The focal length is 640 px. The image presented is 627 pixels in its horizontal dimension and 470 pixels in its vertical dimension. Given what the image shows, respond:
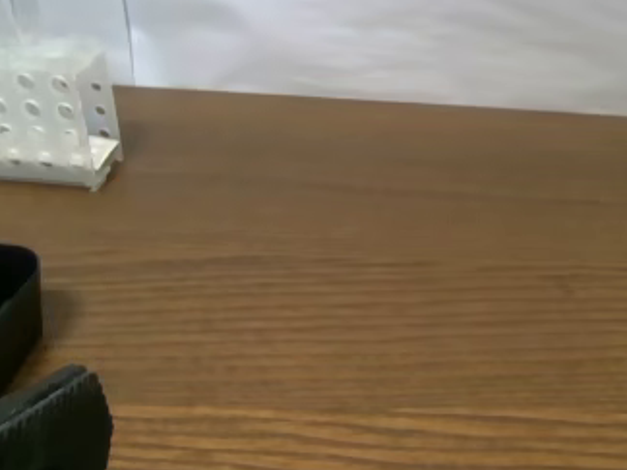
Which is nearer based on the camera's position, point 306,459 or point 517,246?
point 306,459

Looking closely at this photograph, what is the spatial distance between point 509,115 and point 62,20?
1.410ft

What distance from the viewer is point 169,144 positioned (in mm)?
545

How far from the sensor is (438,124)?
589mm

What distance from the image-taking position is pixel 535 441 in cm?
29.8

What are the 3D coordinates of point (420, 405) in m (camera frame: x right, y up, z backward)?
(0.055, -0.086, -0.319)

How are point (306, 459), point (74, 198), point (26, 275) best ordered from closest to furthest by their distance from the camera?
1. point (306, 459)
2. point (26, 275)
3. point (74, 198)

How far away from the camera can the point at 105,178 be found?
0.491 m

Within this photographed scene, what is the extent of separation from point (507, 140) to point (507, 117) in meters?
0.057

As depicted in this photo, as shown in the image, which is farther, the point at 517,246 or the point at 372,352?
the point at 517,246

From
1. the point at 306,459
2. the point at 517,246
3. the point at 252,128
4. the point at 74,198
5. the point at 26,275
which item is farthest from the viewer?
the point at 252,128

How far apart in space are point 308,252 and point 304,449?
0.152 meters

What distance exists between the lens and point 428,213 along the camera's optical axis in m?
0.462

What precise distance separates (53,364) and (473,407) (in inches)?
8.38

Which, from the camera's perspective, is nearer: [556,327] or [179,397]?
[179,397]

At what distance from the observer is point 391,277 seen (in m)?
0.402

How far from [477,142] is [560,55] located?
5.27 inches

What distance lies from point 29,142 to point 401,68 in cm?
32.8

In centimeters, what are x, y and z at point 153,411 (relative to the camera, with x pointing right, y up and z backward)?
(-7.4, -8.4, -32.0)

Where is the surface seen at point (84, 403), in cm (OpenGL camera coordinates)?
(-3.3, -2.5, -10.0)

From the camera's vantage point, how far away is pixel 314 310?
1.236 feet

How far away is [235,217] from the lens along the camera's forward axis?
1.499ft

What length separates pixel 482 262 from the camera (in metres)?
0.416
